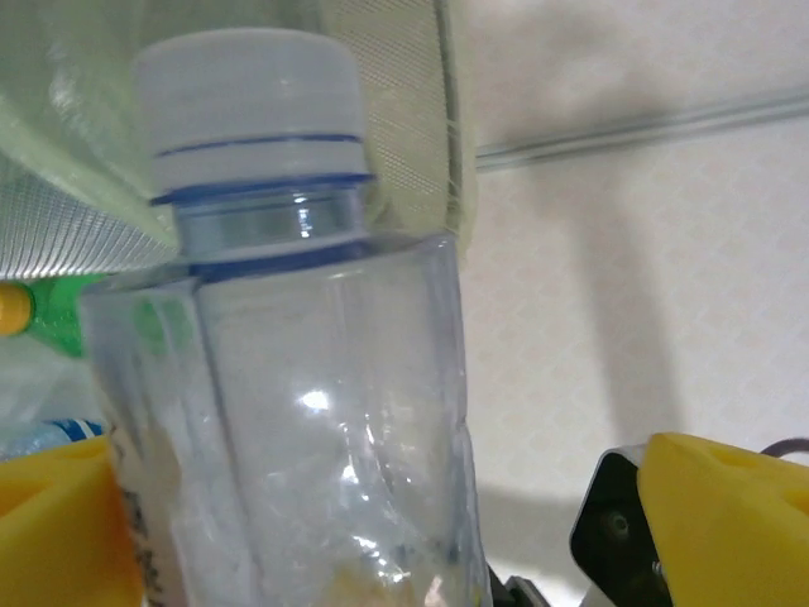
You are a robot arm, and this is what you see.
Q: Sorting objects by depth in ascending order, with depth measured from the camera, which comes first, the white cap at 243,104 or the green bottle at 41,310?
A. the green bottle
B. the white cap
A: B.
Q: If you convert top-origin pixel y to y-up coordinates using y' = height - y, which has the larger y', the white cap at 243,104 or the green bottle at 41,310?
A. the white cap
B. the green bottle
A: A.
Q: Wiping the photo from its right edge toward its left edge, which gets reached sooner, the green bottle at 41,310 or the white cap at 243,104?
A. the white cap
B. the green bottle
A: A.
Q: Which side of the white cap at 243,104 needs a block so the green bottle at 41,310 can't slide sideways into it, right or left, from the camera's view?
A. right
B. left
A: B.
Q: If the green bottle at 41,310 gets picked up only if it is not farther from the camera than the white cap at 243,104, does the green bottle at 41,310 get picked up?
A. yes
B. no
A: B.
